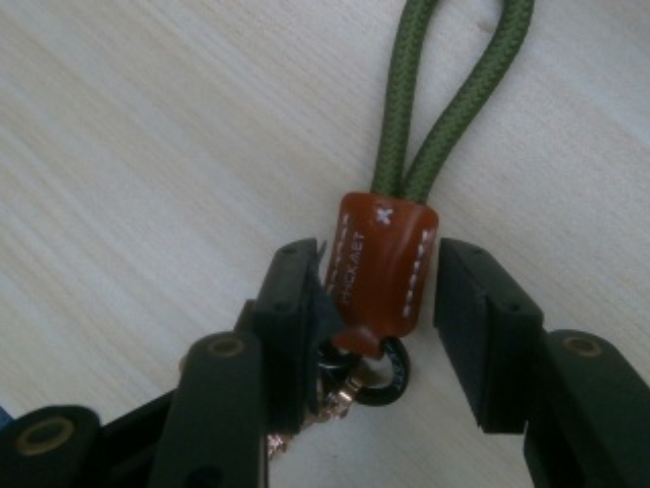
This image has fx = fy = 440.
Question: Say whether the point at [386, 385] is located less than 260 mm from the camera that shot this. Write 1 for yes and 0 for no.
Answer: 1

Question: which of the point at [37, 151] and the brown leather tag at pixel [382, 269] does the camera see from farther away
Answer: The point at [37, 151].

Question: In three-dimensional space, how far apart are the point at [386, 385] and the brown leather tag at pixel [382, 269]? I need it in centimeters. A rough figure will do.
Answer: About 4 cm.

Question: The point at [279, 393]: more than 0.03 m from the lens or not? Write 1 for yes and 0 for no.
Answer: 1

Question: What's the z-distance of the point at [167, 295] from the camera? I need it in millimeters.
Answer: About 139 mm.

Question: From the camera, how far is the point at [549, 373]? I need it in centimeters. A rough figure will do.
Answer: About 6 cm.

